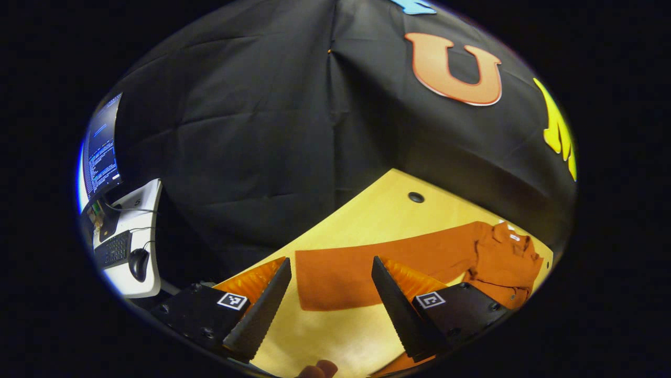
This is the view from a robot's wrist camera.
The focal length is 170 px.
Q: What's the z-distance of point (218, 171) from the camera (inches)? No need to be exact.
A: 20 inches
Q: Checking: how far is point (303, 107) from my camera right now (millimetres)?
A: 430 millimetres
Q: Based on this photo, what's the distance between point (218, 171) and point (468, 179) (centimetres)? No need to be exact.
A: 82 centimetres
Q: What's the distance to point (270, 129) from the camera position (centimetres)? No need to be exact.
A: 45 centimetres
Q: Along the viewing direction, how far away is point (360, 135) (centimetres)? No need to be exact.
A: 51 centimetres
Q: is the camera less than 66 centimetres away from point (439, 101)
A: yes
